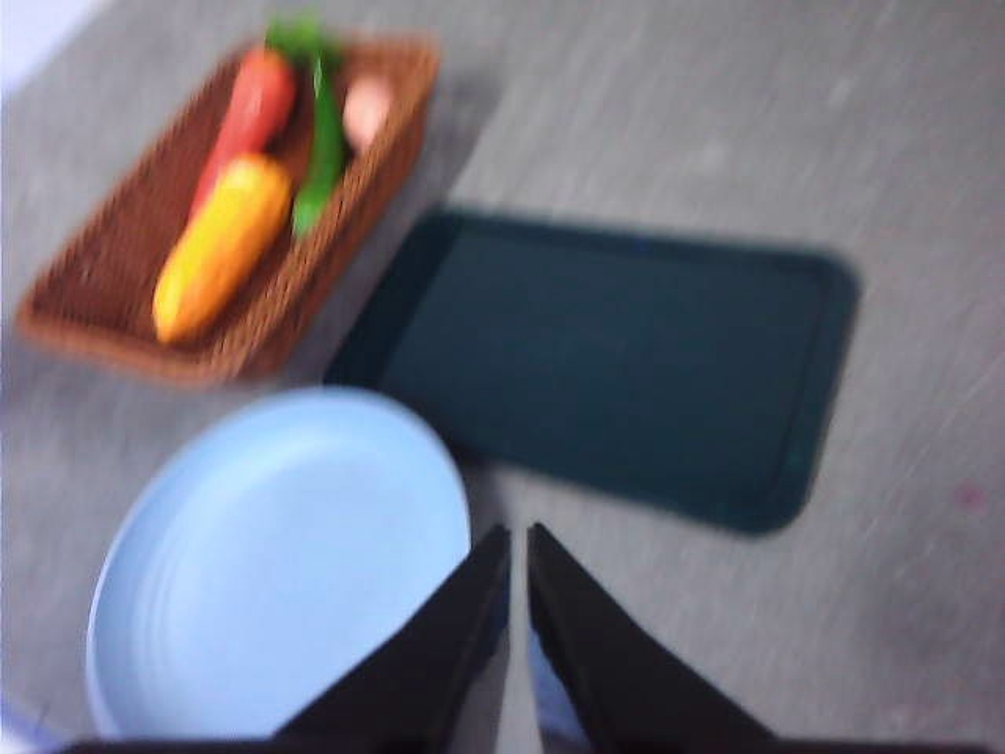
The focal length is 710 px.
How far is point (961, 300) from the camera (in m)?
0.346
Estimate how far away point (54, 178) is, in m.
0.644
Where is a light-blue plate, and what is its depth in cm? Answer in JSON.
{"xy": [277, 558], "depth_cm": 37.0}
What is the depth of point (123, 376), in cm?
47.8
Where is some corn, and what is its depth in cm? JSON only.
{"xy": [222, 245], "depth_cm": 45.5}
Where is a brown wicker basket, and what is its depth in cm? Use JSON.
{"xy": [95, 300], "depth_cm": 48.0}
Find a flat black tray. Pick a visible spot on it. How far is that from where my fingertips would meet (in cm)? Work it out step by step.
Where the fingertips would meet: pixel (520, 544), depth ≈ 12.3 cm
Flat black tray: pixel (614, 363), depth ≈ 37.5 cm
Forward = object depth - fingertip depth = 37.5 - 12.3 = 25.2 cm
Right of the fingertips ≈ 5.2 cm
Down from the fingertips ≈ -3.6 cm
Total distance = √(forward² + right² + down²) = √(25.2² + 5.2² + (-3.6)²) = 26.0 cm
